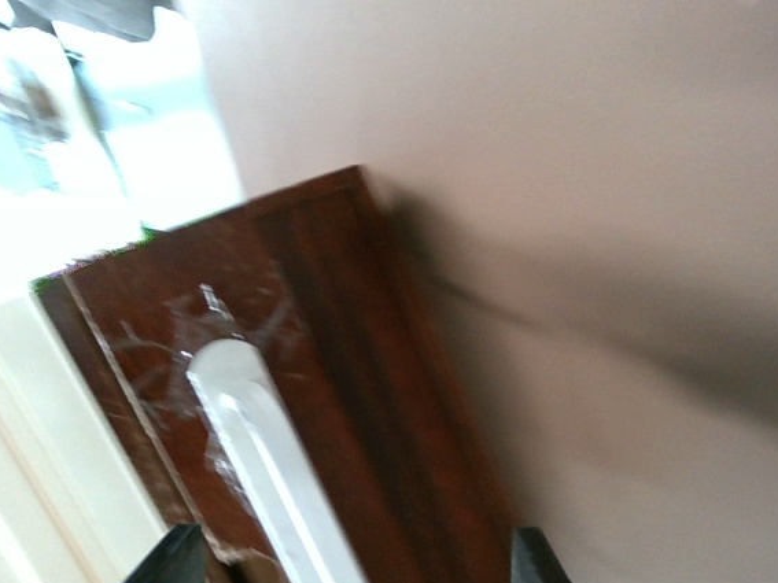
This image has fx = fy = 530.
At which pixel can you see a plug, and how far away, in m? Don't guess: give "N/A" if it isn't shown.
N/A
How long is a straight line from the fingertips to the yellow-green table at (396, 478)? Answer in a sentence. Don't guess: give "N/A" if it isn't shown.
N/A
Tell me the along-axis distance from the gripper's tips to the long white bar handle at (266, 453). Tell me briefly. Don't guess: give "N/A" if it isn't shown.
Estimated 0.120 m.
